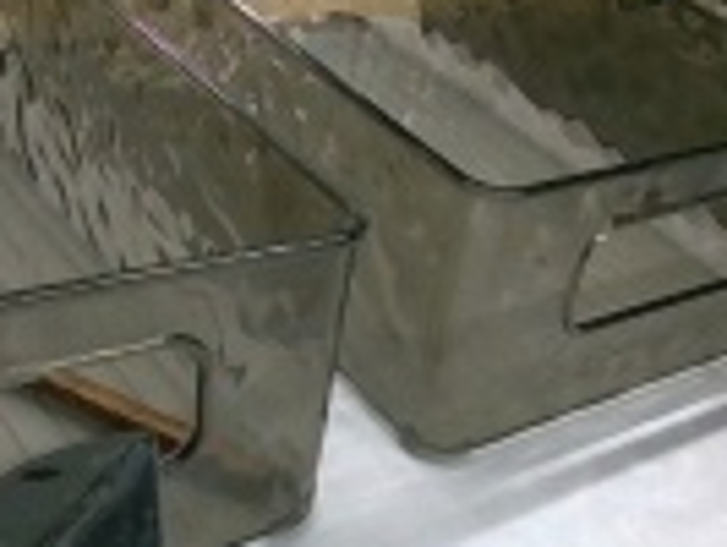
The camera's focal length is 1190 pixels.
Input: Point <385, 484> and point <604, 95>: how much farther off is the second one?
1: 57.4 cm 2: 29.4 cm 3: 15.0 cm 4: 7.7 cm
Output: 3
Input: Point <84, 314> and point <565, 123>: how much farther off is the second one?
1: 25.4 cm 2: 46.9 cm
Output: 1
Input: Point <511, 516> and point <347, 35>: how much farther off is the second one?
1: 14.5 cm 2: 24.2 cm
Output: 2
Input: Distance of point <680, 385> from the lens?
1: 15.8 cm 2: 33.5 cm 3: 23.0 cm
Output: 2
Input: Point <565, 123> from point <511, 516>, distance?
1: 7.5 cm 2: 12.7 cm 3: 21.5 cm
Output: 3
